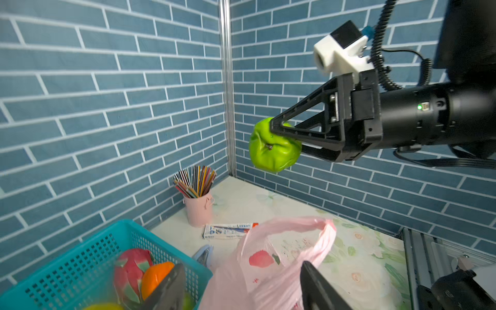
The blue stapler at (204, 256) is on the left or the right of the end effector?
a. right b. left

b

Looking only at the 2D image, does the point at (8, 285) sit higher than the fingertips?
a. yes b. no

b

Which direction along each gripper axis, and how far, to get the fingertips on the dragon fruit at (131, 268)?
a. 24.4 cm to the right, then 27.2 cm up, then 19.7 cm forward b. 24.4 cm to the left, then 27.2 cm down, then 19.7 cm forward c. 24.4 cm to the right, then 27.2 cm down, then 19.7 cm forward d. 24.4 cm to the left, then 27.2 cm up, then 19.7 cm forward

b

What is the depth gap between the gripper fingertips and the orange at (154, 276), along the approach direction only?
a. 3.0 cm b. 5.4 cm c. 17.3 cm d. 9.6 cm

c

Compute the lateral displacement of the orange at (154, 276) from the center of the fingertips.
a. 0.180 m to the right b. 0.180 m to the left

b

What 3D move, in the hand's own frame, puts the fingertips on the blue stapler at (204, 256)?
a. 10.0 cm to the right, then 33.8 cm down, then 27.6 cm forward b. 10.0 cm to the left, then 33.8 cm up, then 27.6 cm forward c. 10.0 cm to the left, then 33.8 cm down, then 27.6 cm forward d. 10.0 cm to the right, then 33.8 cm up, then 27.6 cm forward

c

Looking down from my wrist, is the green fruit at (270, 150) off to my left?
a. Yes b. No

b

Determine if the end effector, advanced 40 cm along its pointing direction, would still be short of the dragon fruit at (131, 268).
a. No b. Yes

a

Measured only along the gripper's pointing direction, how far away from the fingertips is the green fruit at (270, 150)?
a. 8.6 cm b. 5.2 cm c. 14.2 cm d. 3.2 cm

c

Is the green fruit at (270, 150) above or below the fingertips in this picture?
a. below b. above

b

